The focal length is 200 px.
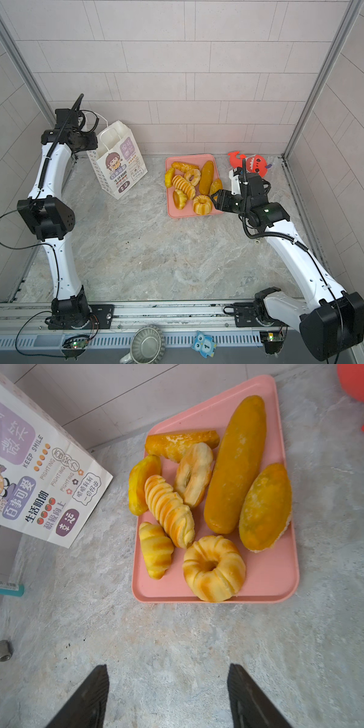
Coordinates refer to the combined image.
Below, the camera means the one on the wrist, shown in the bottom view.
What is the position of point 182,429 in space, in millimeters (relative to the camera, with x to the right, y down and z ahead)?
(-2, -232, 458)

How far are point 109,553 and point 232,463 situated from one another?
0.29 meters

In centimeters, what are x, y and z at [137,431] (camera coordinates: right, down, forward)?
(-12.0, -27.7, 54.5)

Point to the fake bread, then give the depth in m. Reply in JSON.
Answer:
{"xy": [235, 465], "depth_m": 0.313}

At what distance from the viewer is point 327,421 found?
13.15 inches

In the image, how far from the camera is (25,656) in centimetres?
46.3

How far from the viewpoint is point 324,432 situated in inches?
13.02

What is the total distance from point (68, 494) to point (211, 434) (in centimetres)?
32.3

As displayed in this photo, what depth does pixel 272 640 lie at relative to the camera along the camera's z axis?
10.59 inches

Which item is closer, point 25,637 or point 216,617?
point 216,617

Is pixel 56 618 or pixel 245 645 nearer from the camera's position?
pixel 245 645

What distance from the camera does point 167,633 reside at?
1.085ft

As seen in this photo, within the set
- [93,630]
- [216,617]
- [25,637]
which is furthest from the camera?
[25,637]

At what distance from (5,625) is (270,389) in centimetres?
82.5

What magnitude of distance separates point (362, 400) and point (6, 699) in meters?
0.87

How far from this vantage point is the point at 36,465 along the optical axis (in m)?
0.38

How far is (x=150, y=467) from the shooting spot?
0.41 metres

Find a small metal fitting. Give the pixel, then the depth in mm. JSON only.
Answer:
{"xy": [3, 650], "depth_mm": 479}

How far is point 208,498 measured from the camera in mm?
319
